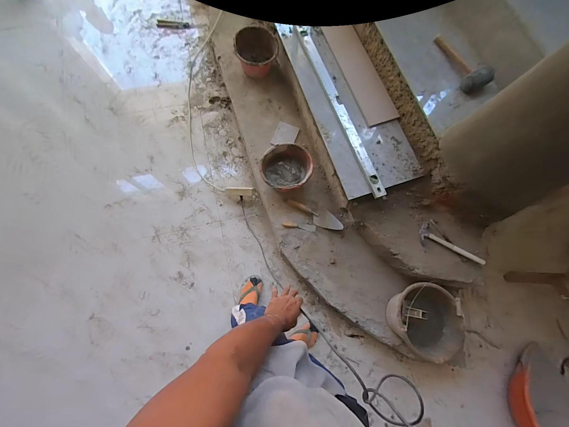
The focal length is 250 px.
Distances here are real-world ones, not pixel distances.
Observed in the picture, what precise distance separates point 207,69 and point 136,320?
4.964 ft

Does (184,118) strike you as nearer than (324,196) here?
No

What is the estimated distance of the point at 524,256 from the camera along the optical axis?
1423mm

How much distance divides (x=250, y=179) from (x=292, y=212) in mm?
370

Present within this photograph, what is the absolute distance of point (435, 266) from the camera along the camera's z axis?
1081mm

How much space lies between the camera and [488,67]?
99.1cm

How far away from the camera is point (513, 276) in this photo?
4.427ft

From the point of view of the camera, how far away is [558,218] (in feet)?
4.849

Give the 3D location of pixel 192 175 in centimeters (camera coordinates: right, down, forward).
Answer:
(-53.3, -21.9, 146.3)

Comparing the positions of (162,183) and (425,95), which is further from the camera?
(162,183)

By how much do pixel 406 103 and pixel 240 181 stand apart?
0.932 m

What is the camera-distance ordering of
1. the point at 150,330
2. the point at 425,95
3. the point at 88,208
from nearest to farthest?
the point at 425,95
the point at 150,330
the point at 88,208

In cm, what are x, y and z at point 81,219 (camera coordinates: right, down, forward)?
(-113.4, 3.4, 140.8)

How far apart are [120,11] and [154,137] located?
93.2 cm

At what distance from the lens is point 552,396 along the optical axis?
1315 mm

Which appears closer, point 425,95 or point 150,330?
point 425,95

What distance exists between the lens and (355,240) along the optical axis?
4.098ft

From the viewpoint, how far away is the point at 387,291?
1.197 metres

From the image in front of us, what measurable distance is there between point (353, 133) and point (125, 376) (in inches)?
62.01

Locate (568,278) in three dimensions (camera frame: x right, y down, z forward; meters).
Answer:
(1.268, 0.289, 1.125)

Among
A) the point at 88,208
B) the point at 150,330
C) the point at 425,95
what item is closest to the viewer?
the point at 425,95

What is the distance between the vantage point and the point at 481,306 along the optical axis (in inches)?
55.20

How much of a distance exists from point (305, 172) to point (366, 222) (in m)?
0.382
